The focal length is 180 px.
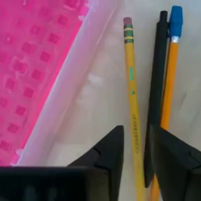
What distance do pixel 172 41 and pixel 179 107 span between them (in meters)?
0.06

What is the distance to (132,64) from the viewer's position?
0.455ft

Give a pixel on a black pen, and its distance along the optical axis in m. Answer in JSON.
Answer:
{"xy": [158, 72], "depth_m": 0.140}

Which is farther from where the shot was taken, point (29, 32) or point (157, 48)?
point (29, 32)

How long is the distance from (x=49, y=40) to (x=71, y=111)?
6.4cm

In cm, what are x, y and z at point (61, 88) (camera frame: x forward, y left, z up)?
(14.9, 3.1, 1.0)

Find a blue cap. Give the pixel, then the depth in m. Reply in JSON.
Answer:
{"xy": [176, 22], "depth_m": 0.136}

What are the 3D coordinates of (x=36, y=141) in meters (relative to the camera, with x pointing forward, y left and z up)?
(0.152, 0.051, -0.033)

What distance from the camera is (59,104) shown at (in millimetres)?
153

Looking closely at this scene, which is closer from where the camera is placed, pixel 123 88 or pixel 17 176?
pixel 17 176

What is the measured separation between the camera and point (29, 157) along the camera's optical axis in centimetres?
15.1

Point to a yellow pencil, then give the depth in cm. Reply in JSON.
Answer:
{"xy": [131, 84], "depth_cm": 13.9}

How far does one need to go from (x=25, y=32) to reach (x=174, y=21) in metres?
0.12

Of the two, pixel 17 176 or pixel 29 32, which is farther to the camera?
pixel 29 32

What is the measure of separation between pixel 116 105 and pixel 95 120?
0.85 inches

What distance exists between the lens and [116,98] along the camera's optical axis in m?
0.15

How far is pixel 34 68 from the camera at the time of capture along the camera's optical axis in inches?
6.35

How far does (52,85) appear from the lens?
160mm

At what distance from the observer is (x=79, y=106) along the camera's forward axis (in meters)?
0.16

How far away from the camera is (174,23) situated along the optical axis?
0.14 metres
